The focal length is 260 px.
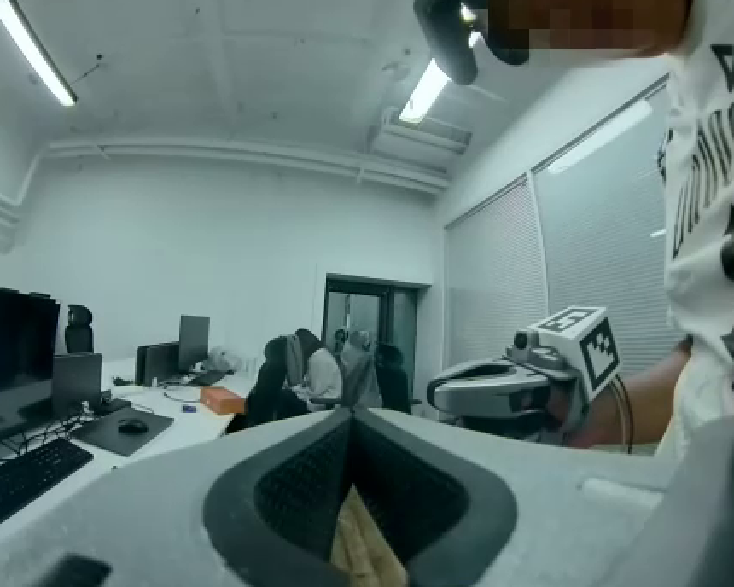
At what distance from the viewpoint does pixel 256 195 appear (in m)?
2.526

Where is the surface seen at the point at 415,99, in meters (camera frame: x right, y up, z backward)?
(0.365, 1.392, -1.581)

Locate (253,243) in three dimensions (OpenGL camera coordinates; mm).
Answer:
(-1156, 515, -2458)

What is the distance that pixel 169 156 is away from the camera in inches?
90.02

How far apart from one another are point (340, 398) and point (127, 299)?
92.56 inches

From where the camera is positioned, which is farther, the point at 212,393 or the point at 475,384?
the point at 212,393

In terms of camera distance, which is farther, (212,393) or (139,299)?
(139,299)

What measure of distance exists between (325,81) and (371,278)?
208.3 centimetres

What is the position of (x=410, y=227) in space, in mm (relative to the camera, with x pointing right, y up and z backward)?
(514, 771, -2956)

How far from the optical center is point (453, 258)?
2595 millimetres

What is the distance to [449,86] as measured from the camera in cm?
186.1

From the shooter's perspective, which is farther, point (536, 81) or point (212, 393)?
point (536, 81)

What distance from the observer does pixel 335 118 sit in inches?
98.59

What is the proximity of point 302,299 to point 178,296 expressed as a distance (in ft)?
4.156

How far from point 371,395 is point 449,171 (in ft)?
8.112

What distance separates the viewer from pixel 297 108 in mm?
2334

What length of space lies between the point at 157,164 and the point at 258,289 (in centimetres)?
195.6

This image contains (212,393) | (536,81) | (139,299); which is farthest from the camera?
(139,299)

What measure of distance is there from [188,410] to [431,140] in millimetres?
2919

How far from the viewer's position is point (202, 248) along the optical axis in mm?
2308

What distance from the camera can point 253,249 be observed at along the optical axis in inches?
96.48

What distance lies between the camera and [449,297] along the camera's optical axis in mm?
2611

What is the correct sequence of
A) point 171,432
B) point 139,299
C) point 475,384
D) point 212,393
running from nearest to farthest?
point 475,384
point 171,432
point 212,393
point 139,299
